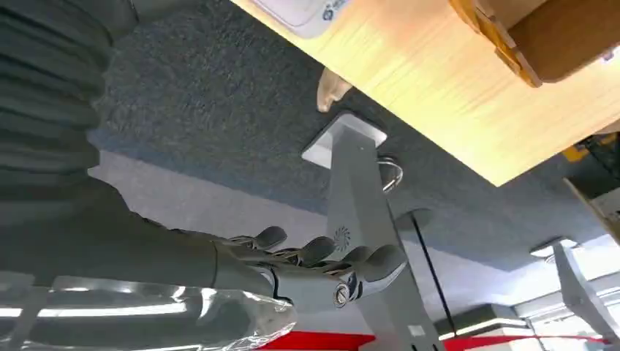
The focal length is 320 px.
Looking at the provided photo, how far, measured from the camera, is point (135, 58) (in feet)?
3.360

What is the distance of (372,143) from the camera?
148.7cm

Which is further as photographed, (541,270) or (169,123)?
(541,270)

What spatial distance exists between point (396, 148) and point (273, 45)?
814 millimetres

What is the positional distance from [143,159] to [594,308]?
3342 millimetres

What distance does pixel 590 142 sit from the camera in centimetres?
165.4

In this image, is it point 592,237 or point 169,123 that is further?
point 592,237

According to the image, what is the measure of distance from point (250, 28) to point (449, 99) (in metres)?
0.844

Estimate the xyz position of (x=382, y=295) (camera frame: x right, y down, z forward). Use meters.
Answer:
(0.211, 0.350, 0.933)

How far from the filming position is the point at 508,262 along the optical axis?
3.121 m

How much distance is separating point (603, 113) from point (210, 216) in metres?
1.630

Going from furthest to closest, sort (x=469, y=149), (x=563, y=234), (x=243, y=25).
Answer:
1. (x=563, y=234)
2. (x=243, y=25)
3. (x=469, y=149)

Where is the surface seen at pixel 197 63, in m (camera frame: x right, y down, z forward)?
(-0.387, -0.390, 1.080)

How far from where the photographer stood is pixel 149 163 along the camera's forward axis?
1363 millimetres

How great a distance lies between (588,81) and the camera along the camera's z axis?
0.398 meters

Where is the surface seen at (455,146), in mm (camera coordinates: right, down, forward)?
(210, -45, 455)

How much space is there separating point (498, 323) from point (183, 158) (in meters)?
4.474

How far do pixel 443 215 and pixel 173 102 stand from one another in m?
1.826

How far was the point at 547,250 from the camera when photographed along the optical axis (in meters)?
2.941

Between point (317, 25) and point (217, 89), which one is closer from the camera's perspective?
point (317, 25)

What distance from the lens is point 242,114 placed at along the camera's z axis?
4.147ft

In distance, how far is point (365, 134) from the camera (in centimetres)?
145.5

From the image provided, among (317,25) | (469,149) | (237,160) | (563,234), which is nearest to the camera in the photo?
(317,25)
